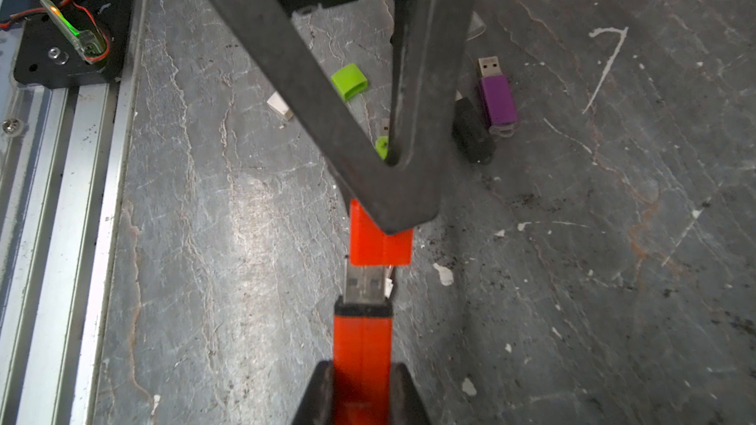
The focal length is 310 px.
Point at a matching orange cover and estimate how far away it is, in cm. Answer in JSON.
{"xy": [381, 248], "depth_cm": 8.0}
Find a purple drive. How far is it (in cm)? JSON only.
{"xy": [497, 100], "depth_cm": 19.0}
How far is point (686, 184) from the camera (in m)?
0.179
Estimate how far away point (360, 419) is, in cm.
9.1
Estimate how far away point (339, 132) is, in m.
0.066
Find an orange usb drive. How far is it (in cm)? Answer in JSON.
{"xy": [362, 339], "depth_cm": 9.0}
